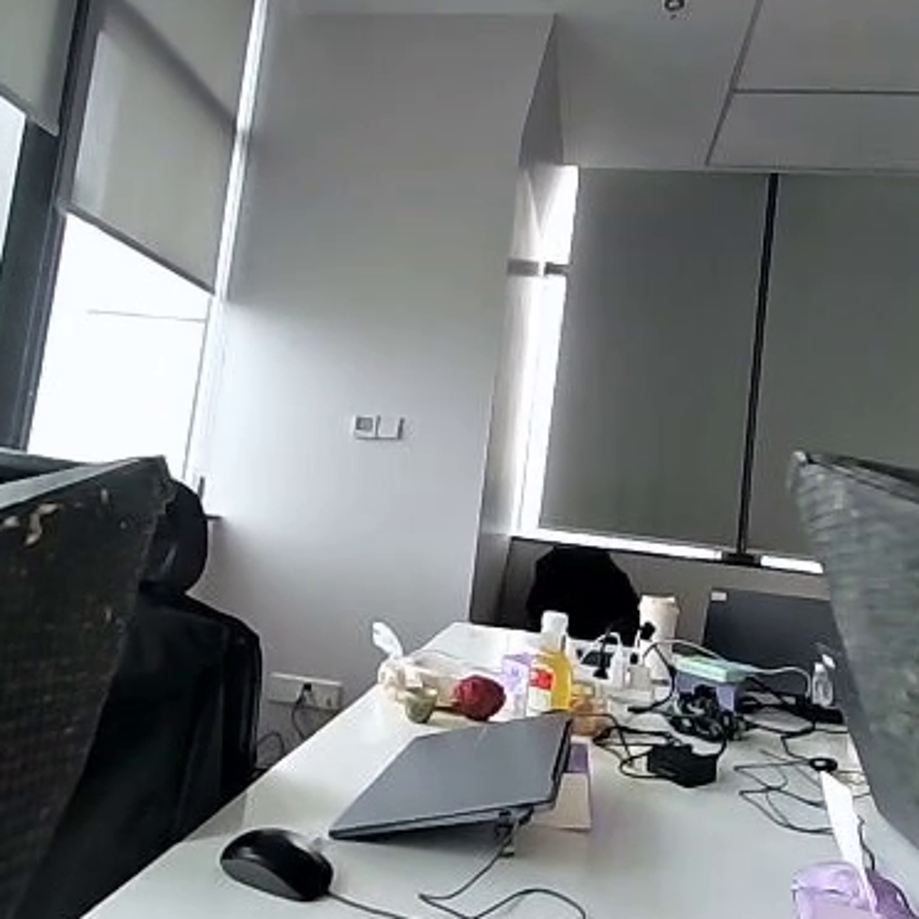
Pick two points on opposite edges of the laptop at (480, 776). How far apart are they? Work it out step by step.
Real size ≈ 23.7 cm
Edges: (358, 796), (563, 764)
Size in pixels = √((563 − 358)² + (796 − 764)²) = 207 px
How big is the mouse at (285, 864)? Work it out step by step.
Real size ≈ 9.9 cm
Edges: (229, 846), (330, 879)
Size in pixels = √((330 − 229)² + (879 − 846)²) = 106 px
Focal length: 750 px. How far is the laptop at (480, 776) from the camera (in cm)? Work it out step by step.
Distance from the camera = focal length × real size / size in pixels = 750 × 23.7 / 207 = 85.9 cm
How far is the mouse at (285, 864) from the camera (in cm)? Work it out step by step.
Distance from the camera = focal length × real size / size in pixels = 750 × 9.9 / 106 = 70.0 cm
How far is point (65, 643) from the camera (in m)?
0.07
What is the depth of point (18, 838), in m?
0.07
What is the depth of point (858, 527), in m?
0.08
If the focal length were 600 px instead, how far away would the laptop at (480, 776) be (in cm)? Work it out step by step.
Distance from the camera = focal length × real size / size in pixels = 600 × 23.7 / 207 = 68.7 cm
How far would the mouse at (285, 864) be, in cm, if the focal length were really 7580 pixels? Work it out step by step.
Distance from the camera = focal length × real size / size in pixels = 7580 × 9.9 / 106 = 707.9 cm
